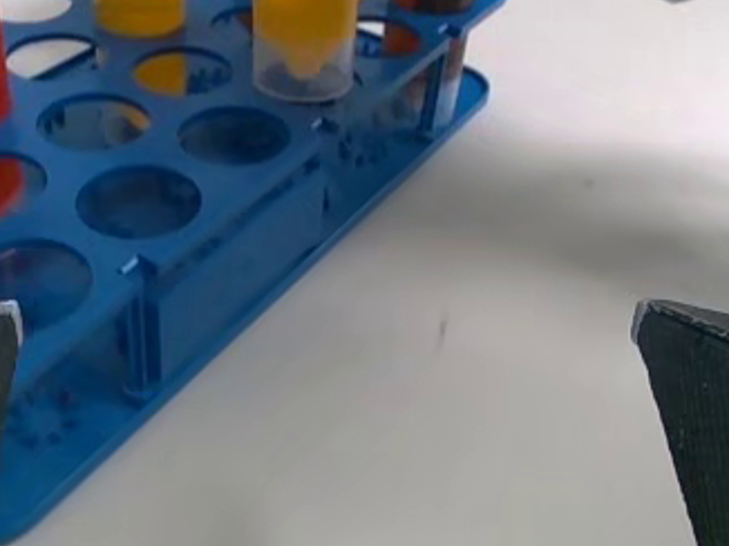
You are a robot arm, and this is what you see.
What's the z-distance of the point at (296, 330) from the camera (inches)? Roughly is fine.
9 in.
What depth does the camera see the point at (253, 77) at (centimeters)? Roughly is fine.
24 cm.
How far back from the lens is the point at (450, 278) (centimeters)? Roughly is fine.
25 cm.
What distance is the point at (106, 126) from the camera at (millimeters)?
227 mm.
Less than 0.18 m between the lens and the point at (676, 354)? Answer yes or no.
Yes.
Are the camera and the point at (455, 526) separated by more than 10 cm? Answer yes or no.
Yes.
